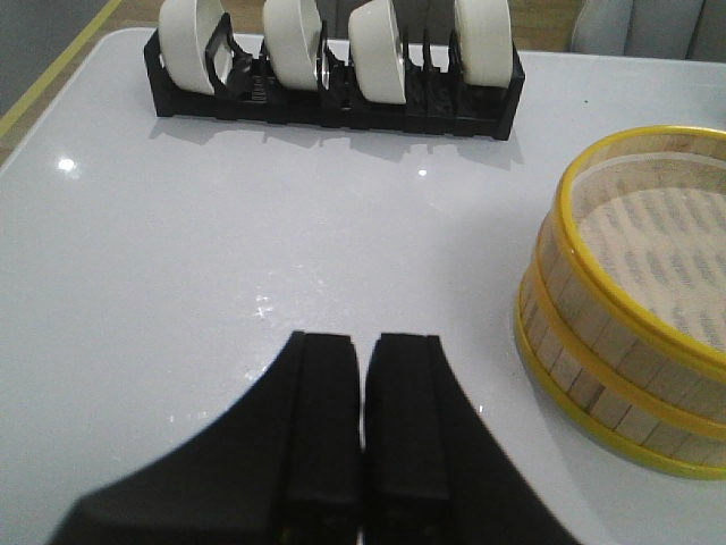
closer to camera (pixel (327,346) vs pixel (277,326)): pixel (327,346)
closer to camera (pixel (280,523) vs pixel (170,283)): pixel (280,523)
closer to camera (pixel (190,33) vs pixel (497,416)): pixel (497,416)
